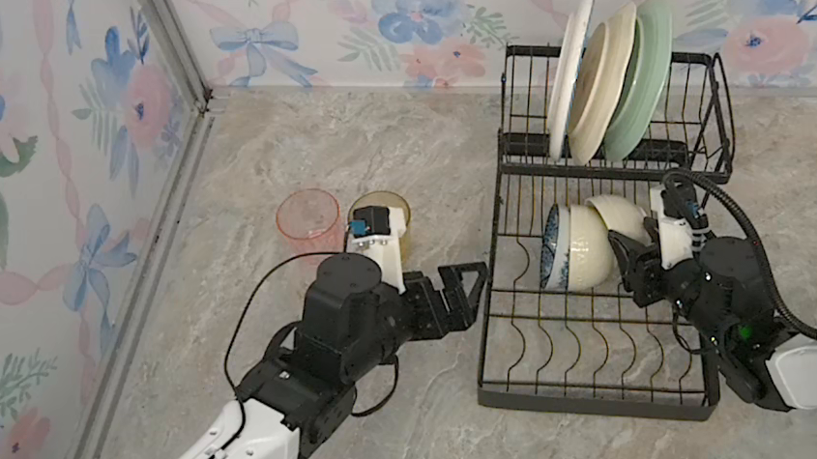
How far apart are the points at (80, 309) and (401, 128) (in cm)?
51.9
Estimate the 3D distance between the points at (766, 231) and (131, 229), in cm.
93.3
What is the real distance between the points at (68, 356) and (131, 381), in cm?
8.3
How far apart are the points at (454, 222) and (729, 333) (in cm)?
46.0
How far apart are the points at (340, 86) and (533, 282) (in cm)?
51.1
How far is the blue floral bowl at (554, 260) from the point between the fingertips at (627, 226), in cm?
10.3
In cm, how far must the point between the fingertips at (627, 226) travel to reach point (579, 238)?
6.5
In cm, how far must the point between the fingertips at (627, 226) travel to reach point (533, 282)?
16.1
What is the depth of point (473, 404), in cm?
88.2
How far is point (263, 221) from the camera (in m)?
1.056
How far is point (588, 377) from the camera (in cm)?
90.4
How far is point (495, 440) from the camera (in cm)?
86.8
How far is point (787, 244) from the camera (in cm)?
105.2
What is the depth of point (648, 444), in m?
0.863
